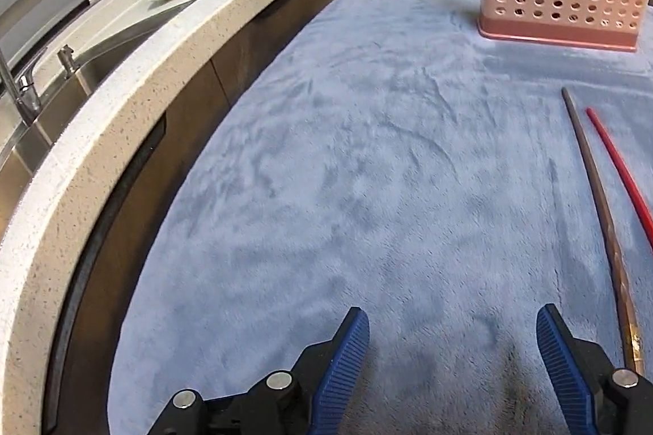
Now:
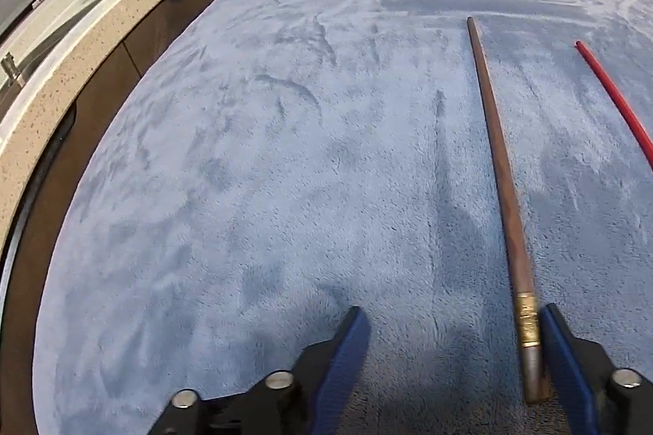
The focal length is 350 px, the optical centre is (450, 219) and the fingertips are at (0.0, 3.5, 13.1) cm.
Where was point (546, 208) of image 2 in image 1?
[636, 262]
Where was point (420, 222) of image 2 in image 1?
[549, 270]
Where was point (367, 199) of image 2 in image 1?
[506, 249]
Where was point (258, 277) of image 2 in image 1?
[418, 308]
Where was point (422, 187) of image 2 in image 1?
[548, 242]
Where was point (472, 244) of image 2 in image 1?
[587, 288]
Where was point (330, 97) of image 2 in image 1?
[460, 154]
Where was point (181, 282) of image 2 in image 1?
[336, 309]
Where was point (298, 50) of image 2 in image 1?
[416, 102]
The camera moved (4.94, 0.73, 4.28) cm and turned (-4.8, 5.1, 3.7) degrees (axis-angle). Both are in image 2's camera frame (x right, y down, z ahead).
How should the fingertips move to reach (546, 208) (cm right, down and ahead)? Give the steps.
Same point in image 1: (636, 262)
Lens distortion: too large to triangulate
Depth by eye ≈ 14.5 cm
Right of the camera = (x − centre x) × depth ÷ focal length = (546 − 450) × 14.5 ÷ 350 = 4.0 cm
Down from the camera = (y − centre y) × depth ÷ focal length = (208 − 219) × 14.5 ÷ 350 = -0.5 cm
Offset = (right, down, depth) − fingertips = (4.0, -0.5, 14.5) − (0.0, 3.5, 13.1) = (4.0, -4.0, 1.4) cm
Is that point where the fingertips would close? no
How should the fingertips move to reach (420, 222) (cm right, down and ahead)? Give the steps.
Same point in image 1: (549, 270)
Lens distortion: small
Corrected for the turn = (549, 270) rotated by (4.8, -5.1, -3.7) degrees = (518, 234)
Shift in x = 518 − 420 = 98 px
Pixels from centre = 518 − 450 = 68 px
Depth = (focal length × move right − pixels from centre × move ahead) ÷ shift = (350 × 4.94 − 68 × 4.28) ÷ 98 = (1729 − 291.04) ÷ 98 = 1437.96 ÷ 98 = 14.7 cm
Right of the camera = (x − centre x) × depth ÷ focal length = (420 − 450) × 14.7 ÷ 350 = -1.3 cm
Down from the camera = (y − centre y) × depth ÷ focal length = (222 − 219) × 14.7 ÷ 350 = 0.1 cm
Offset = (right, down, depth) − fingertips = (-1.3, 0.1, 14.7) − (0.0, 3.5, 13.1) = (-1.3, -3.4, 1.6) cm
Is that point where the fingertips would close? no
